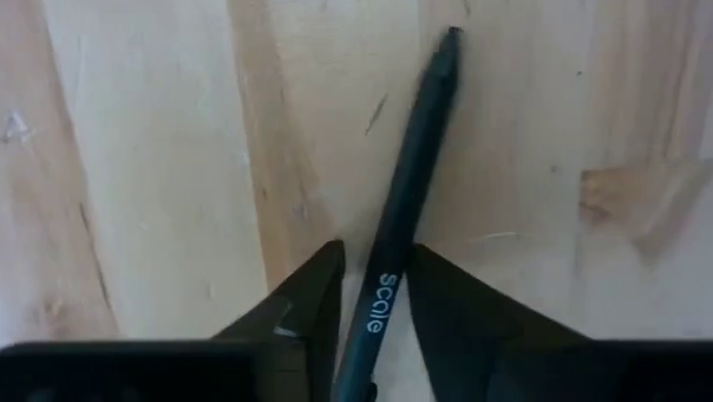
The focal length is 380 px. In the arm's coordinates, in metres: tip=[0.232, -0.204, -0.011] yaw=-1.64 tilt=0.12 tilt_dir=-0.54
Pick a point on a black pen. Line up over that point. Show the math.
Black pen: pixel (405, 214)
Where the gripper would land: (373, 260)
Offset right in the picture ≈ 0.007 m
Offset up in the picture ≈ 0.017 m
Picture right, in the arm's axes = (cos(yaw), sin(yaw)) = (cos(-1.64), sin(-1.64)) = (-0.069, -0.998)
Picture up, in the arm's axes = (-sin(yaw), cos(yaw)) = (0.998, -0.069)
Move = offset right × picture right + offset up × picture up = 0.007 × (-0.069, -0.998) + 0.017 × (0.998, -0.069) = (0.016, -0.008) m
New position = tip + move = (0.232, -0.204) + (0.016, -0.008) = (0.248, -0.212) m
Length of the move = √(0.016² + (-0.008)²) = 0.018 m
Already lined up (within 0.02 m)? 0.018 < 0.02, so yes
